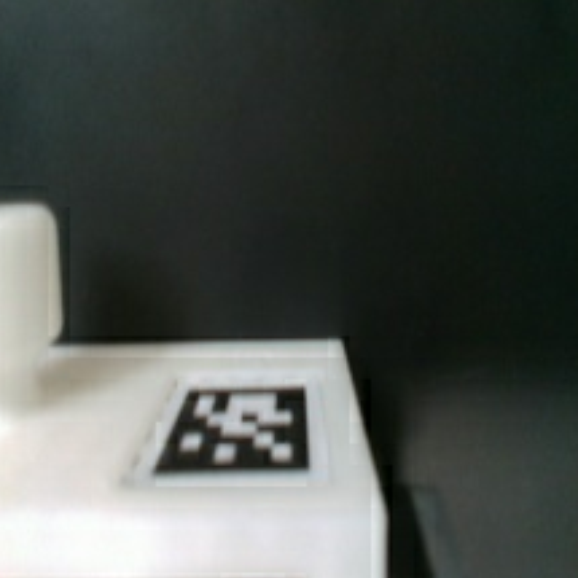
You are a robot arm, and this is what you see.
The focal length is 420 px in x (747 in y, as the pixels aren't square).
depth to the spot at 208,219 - 9cm
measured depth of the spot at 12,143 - 9cm
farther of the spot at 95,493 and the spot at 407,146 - the spot at 407,146
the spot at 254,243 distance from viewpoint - 9cm
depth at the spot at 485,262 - 9cm
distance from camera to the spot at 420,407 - 9cm
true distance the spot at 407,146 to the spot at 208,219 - 4cm
